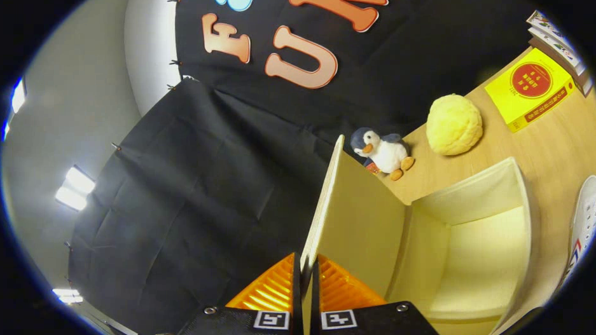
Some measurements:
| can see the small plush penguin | 1 |
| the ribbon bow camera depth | Not in this picture |
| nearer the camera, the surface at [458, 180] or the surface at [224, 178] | The surface at [458, 180] |
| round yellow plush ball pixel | [454, 123] |
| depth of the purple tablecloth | Can't see any purple tablecloth |
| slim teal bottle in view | 0 |
